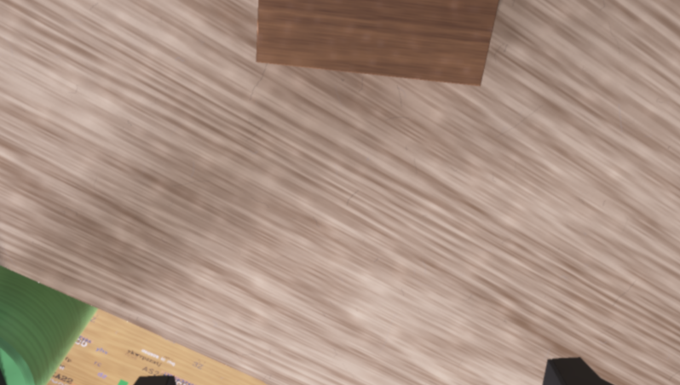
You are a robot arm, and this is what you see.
the surface at column 294, row 98 distance from lens (mm):
260
d_depth(the surface at column 237, row 114, the block at column 379, row 32) (mm):
37
distance from the block at column 379, row 32 to the surface at column 116, row 8 (mm):
121
est. distance the surface at column 294, row 98 to the surface at column 573, row 37 (mm):
133
more remote of the surface at column 41, row 211 and the surface at column 573, row 37:
surface at column 41, row 211
